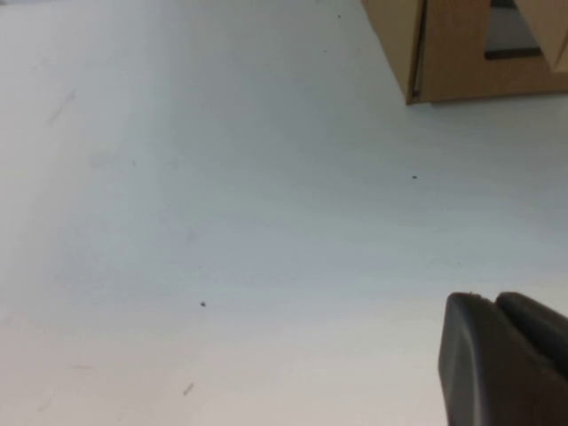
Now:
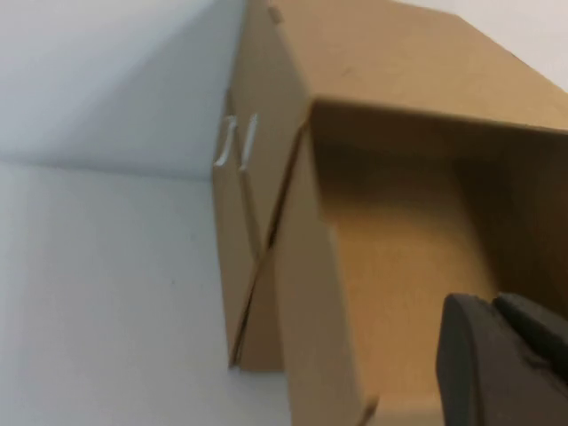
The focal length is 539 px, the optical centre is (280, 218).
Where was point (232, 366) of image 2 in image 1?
[411, 103]
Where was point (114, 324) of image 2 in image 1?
[265, 84]
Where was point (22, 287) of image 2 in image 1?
[165, 69]
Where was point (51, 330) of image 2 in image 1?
[201, 95]
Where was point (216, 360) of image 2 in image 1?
[387, 99]
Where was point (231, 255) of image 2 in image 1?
out of view
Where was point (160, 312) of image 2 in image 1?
[313, 71]
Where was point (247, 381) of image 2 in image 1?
[430, 111]
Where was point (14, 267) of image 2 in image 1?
[154, 57]
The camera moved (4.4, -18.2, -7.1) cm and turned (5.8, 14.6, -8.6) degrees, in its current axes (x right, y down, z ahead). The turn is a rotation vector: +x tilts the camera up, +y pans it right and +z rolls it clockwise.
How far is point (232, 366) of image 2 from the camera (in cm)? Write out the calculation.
In image 1: (411, 103)
Lens distortion: small
With the camera's turn undone = (411, 103) rotated by (-5.8, -14.6, 8.6) degrees = (282, 172)
Parallax in y = 172 - 366 = -194 px
Pixels from centre = 172 - 218 = -46 px
Depth = (focal length · move down - pixels from centre · move ahead) / parallax = (539 · (-18.2) - (-46) · (-7.1)) / (-194) = (-9809.8 - 326.6) / (-194) = -10136.4 / (-194) = 52.2 cm
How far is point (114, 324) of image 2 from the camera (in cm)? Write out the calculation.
In image 1: (265, 84)
Lens distortion: small
With the camera's turn undone = (265, 84) rotated by (-5.8, -14.6, 8.6) degrees = (143, 126)
Parallax in y = 126 - 324 = -198 px
Pixels from centre = 126 - 218 = -92 px
Depth = (focal length · move down - pixels from centre · move ahead) / parallax = (539 · (-18.2) - (-92) · (-7.1)) / (-198) = (-9809.8 - 653.2) / (-198) = -10463 / (-198) = 52.8 cm
